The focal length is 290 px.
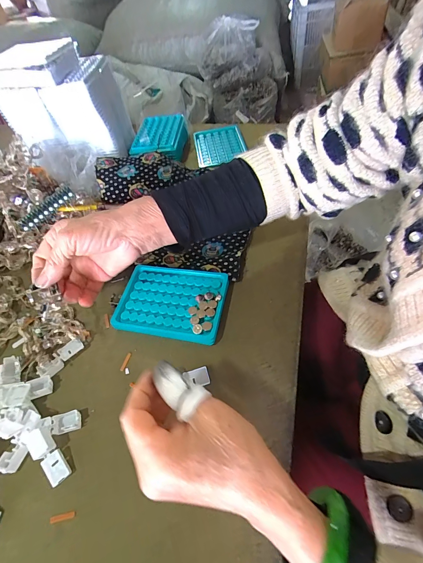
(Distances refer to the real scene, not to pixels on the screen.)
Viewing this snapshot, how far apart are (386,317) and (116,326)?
29.5 centimetres

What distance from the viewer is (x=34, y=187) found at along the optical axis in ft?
1.542

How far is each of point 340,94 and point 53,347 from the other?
0.425 m

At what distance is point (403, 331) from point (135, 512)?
0.274 meters

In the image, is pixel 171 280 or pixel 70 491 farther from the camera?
pixel 171 280

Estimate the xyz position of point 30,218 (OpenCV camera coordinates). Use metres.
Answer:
(-0.277, -0.097, 0.442)

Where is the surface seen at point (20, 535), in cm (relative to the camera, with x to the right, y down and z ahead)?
(-17.0, 22.6, 25.6)

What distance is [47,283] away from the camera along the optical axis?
0.950 feet

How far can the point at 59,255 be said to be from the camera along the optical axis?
0.289 metres

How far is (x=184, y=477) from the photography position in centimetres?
17.3

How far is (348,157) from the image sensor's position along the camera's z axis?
27.3 centimetres

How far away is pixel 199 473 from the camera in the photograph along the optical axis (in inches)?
6.94

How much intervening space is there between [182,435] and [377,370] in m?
0.190

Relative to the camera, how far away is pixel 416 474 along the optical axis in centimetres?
26.4

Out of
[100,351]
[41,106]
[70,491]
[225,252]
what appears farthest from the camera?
[41,106]

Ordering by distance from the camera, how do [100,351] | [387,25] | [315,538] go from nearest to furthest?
[315,538] → [100,351] → [387,25]

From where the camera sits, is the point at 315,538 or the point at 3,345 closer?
the point at 315,538

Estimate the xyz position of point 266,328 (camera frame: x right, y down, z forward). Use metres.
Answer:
(0.066, 0.057, 0.346)

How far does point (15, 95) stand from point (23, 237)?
260mm

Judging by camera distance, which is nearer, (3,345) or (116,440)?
(116,440)

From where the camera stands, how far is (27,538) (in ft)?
0.834

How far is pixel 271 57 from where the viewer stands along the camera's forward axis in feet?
5.373

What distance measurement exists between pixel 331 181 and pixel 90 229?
25.3 centimetres
